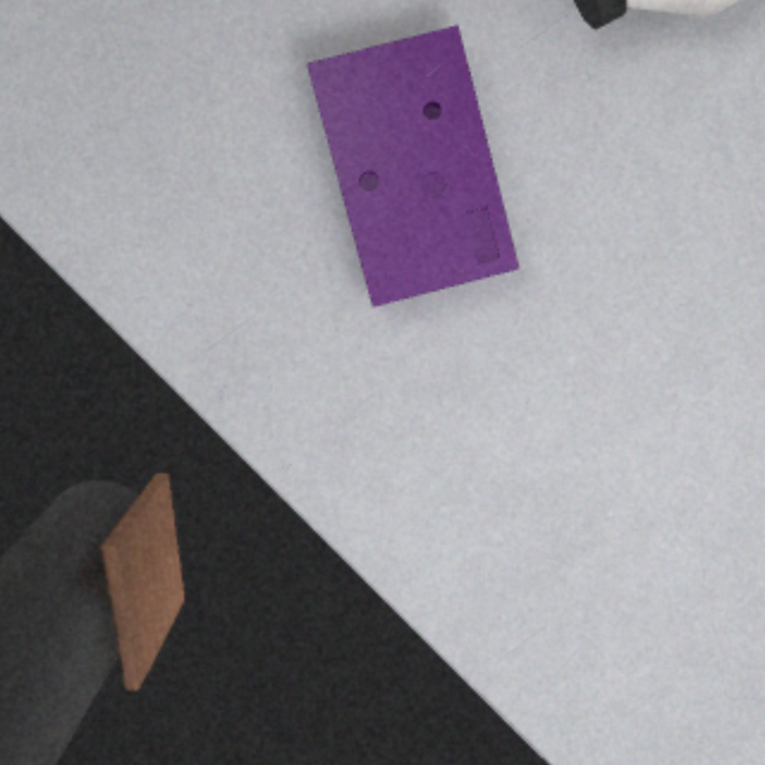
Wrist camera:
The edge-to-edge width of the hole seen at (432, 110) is 0.3 inches.
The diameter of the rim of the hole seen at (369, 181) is 0.4 inches.
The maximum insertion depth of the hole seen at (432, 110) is 0.4 inches.
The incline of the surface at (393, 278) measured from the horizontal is 0°.
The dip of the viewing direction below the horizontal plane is 82°.
